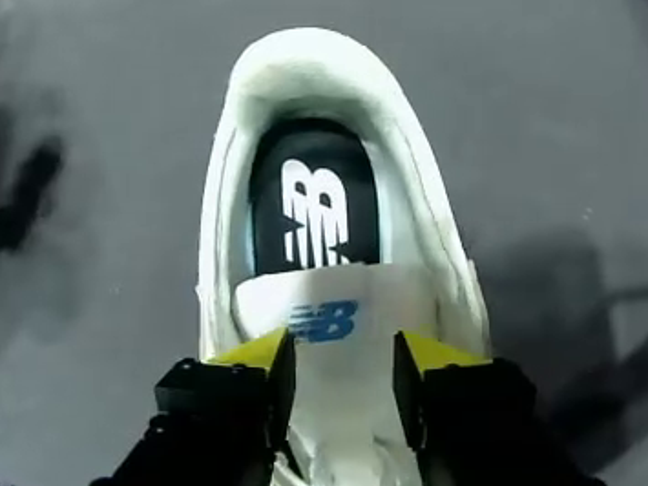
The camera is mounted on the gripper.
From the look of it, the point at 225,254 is 0.14 metres from the camera.
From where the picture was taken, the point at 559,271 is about 0.20 metres away.
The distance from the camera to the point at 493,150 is 0.21 metres.
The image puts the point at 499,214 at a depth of 0.21 metres.
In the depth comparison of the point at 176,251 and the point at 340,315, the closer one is the point at 340,315.
